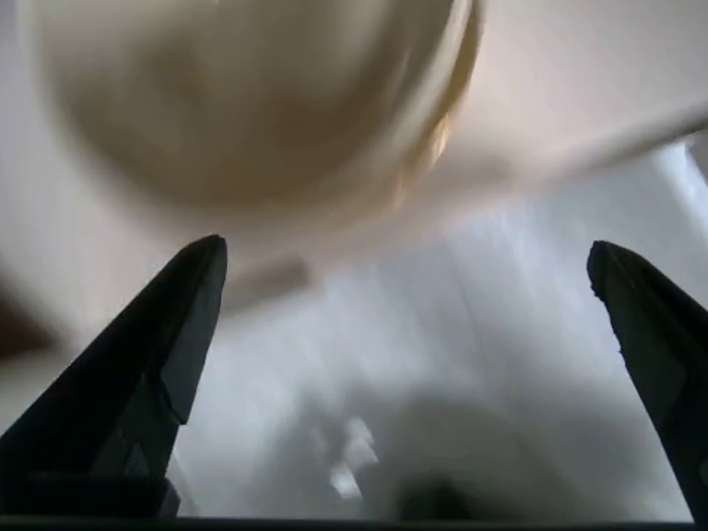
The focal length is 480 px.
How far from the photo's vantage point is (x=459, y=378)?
22.97 inches

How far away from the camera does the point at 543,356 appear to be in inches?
21.29

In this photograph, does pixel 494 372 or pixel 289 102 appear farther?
pixel 494 372

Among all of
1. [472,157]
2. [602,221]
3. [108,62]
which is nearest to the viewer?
[472,157]

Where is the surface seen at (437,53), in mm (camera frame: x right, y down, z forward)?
(32, -80, 179)

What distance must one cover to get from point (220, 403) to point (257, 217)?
0.58 metres

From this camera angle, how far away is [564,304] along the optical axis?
1.720ft

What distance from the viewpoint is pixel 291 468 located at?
0.70 metres

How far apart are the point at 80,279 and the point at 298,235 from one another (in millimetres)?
130

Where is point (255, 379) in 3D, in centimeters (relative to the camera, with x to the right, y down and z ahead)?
(-13.9, 16.4, 69.8)

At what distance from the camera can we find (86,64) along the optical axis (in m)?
0.24

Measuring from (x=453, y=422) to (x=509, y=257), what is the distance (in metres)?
0.22

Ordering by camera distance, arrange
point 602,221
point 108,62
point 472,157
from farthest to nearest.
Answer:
point 602,221 > point 108,62 > point 472,157

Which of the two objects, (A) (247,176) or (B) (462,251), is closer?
(A) (247,176)

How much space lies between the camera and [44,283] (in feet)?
0.90

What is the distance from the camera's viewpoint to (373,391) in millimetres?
632

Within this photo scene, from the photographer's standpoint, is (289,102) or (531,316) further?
(531,316)

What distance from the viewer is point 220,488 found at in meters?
0.76

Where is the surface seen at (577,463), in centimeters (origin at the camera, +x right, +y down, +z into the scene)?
(26.0, 23.0, 54.5)

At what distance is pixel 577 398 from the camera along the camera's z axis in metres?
0.53

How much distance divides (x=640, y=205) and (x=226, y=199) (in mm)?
438

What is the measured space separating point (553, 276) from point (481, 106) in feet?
1.31

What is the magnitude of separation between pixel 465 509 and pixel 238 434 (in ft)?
1.12
